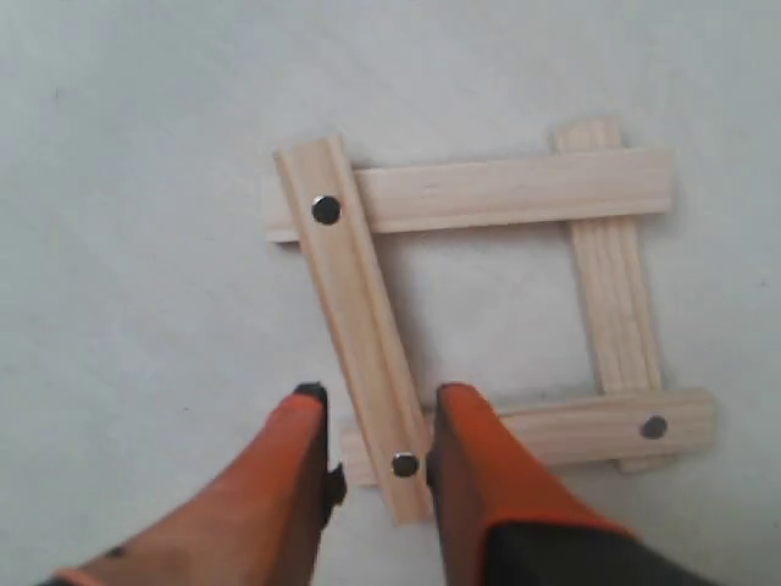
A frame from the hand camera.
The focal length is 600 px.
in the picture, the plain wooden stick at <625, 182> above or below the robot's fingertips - above
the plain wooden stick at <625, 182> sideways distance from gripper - 6.4 centimeters right
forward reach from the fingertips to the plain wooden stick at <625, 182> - 5.7 centimeters
